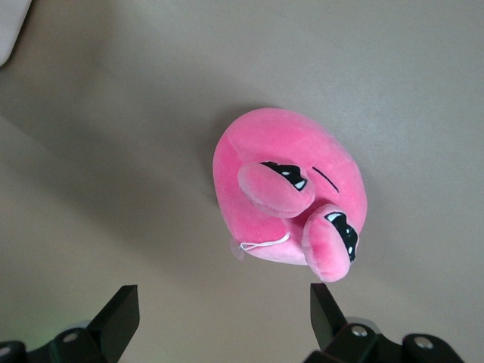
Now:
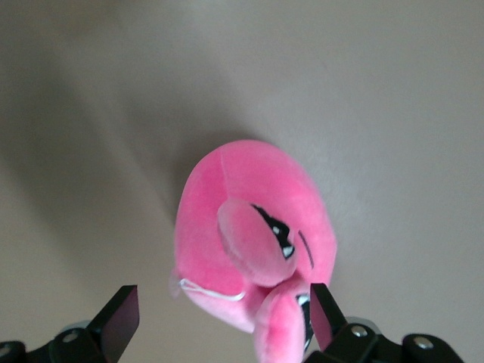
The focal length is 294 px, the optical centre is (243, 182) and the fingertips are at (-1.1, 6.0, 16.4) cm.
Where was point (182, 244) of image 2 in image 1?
[229, 218]
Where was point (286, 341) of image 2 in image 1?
[329, 251]
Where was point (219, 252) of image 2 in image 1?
[256, 210]
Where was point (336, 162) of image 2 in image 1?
[333, 95]
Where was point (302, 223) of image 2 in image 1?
[313, 159]
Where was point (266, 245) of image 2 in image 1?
[278, 186]
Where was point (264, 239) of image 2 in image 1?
[274, 182]
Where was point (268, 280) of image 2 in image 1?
[291, 211]
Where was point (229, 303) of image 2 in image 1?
[282, 245]
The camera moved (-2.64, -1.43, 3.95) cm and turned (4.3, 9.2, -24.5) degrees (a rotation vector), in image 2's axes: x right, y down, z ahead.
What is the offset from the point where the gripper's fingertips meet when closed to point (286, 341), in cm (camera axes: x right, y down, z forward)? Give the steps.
Same point in image 1: (329, 251)
Lens distortion: small
With the camera's turn undone = (329, 251) rotated by (-4.3, -9.2, 24.5) degrees = (242, 292)
Disparity in y = 292 − 341 = -49 px
Pixels from centre = 292 − 182 = 110 px
Depth = (focal length × move down − pixels from centre × move ahead) ÷ disparity = (294 × (-1.43) − 110 × 3.95) ÷ (-49) = (-420.42 − 434.5) ÷ (-49) = -854.92 ÷ (-49) = 17.4 cm
Right of the camera = (x − centre x) × depth ÷ focal length = (286 − 243) × 17.4 ÷ 294 = 2.5 cm
Down from the camera = (y − centre y) × depth ÷ focal length = (341 − 182) × 17.4 ÷ 294 = 9.4 cm
Offset = (right, down, depth) − fingertips = (2.5, 9.4, 17.4) − (-1.1, 6.0, 16.4) = (3.6, 3.4, 1.0) cm
Would closing now pinch that exact spot? no
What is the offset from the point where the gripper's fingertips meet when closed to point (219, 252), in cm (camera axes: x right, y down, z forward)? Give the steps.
Same point in image 1: (256, 210)
Lens distortion: small
With the camera's turn undone = (256, 210) rotated by (-4.3, -9.2, 24.5) degrees = (192, 225)
Disparity in x = 192 − 219 = -27 px
Pixels from centre = 192 − 243 = -51 px
Depth = (focal length × move right − pixels from centre × move ahead) ÷ disparity = (294 × (-2.64) − (-51) × 3.95) ÷ (-27) = (-776.16 − (-201.45)) ÷ (-27) = -574.71 ÷ (-27) = 21.3 cm
Right of the camera = (x − centre x) × depth ÷ focal length = (219 − 243) × 21.3 ÷ 294 = -1.7 cm
Down from the camera = (y − centre y) × depth ÷ focal length = (252 − 182) × 21.3 ÷ 294 = 5.1 cm
Offset = (right, down, depth) − fingertips = (-1.7, 5.1, 21.3) − (-1.1, 6.0, 16.4) = (-0.6, -0.9, 4.9) cm
Would closing now pinch that exact spot? no
